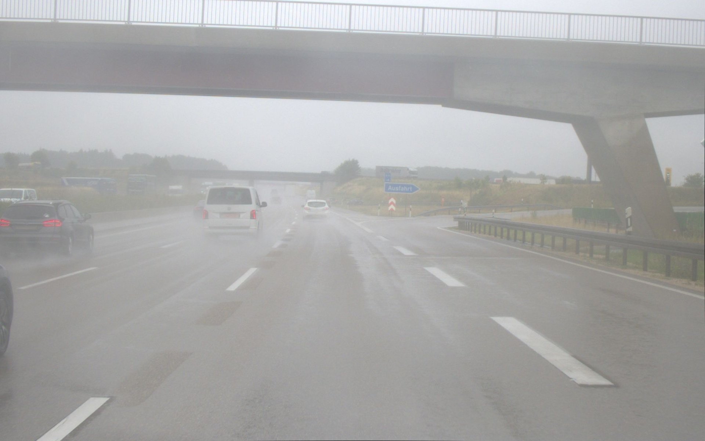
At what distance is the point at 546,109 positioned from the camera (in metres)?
43.9

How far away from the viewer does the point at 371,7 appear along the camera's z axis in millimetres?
42029

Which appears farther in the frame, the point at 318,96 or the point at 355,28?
the point at 318,96

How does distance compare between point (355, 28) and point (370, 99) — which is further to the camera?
point (370, 99)

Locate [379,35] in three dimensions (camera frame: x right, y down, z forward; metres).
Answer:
(0.98, -6.02, 42.35)

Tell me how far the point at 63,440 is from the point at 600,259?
26460mm

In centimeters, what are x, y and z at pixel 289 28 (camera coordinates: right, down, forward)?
(-203, -627, 4233)

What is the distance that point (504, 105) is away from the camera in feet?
145

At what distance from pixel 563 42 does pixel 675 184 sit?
20.8ft

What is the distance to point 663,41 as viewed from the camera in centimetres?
4248

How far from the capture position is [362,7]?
42368mm

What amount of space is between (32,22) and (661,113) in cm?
2179

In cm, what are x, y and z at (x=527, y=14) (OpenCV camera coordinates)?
(600, -677, 4261)

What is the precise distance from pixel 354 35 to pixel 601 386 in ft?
107

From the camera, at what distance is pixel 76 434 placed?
320 inches

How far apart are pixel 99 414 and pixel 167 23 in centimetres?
3445

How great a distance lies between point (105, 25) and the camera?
1662 inches

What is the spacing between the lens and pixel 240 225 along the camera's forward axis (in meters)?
40.8

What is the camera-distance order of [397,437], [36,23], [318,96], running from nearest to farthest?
[397,437] → [36,23] → [318,96]

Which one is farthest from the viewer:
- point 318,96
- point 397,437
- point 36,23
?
point 318,96

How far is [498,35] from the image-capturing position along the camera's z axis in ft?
140

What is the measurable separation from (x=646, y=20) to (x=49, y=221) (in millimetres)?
22437
